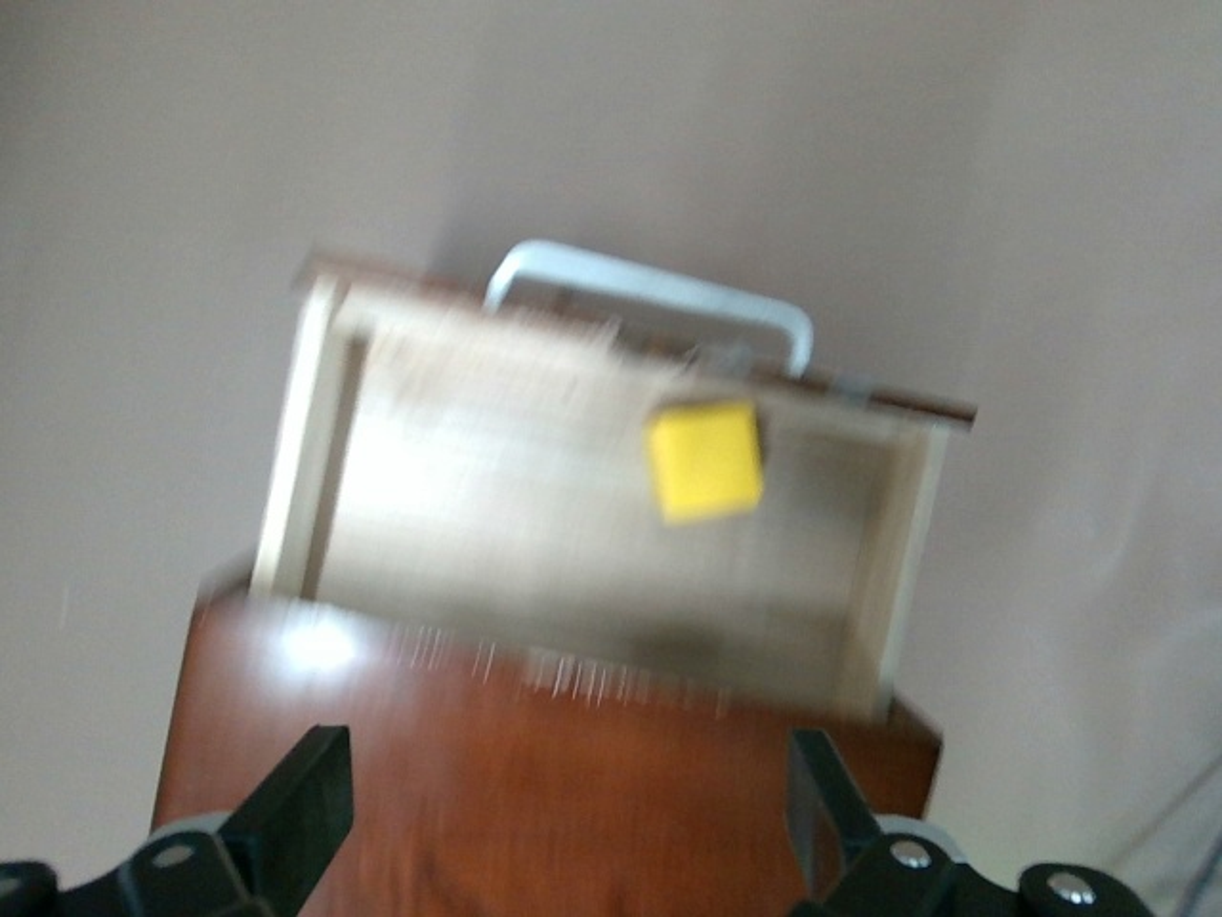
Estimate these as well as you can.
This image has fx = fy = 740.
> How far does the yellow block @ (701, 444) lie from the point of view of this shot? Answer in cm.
39.0 centimetres
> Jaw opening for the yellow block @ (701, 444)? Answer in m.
0.057 metres
